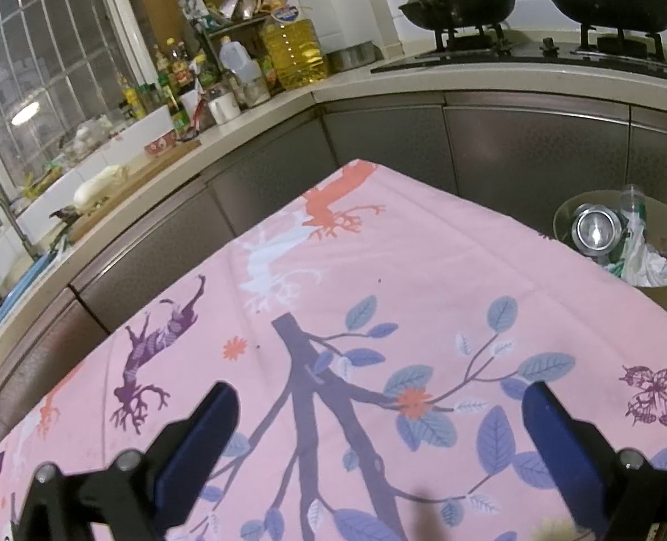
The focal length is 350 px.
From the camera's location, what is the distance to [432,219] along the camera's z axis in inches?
15.80

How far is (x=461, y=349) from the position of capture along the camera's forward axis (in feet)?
0.87

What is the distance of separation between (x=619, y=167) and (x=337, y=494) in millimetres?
640

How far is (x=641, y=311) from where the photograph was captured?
0.692ft

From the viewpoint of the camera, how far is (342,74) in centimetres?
97.9

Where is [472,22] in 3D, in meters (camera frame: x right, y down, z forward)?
(0.305, -0.606, 0.620)

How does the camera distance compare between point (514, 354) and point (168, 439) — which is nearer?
point (168, 439)

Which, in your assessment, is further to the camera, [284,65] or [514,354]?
[284,65]

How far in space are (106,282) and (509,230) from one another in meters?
0.74

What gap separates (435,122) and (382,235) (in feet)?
1.36

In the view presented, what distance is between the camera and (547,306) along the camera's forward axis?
260 millimetres

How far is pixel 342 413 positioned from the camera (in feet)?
0.85

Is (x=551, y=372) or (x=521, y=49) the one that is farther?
(x=521, y=49)

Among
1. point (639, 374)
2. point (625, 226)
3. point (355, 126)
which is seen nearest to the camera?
point (639, 374)

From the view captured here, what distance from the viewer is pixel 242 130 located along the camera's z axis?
76.9cm

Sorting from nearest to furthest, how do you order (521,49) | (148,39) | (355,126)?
(521,49)
(355,126)
(148,39)

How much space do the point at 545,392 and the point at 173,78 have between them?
143.0 cm

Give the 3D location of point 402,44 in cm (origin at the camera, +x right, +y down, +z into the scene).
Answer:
(23.8, -89.2, 112.2)

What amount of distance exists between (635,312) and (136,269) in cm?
83.3

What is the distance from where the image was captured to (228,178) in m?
0.78

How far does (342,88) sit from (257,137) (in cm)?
24.3

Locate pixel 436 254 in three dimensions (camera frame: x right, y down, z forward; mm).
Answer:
(109, -18, 358)

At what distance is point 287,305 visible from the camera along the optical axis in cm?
38.2
